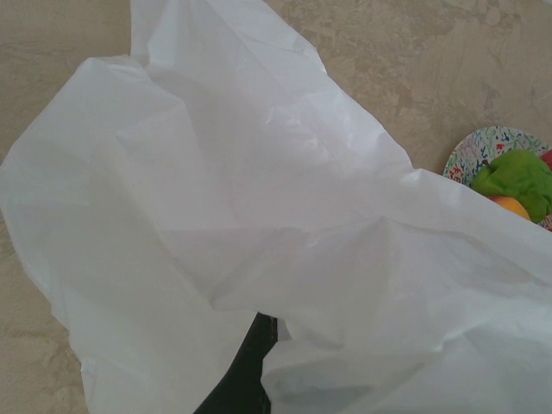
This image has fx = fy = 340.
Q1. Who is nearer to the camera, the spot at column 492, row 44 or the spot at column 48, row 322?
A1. the spot at column 48, row 322

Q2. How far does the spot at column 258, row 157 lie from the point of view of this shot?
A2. 27.6 cm

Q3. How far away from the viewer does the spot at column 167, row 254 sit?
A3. 24.4 cm

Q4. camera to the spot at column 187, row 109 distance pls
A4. 27.7 cm

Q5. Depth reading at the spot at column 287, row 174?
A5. 27.5 cm

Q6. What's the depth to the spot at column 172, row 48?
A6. 28.2 cm

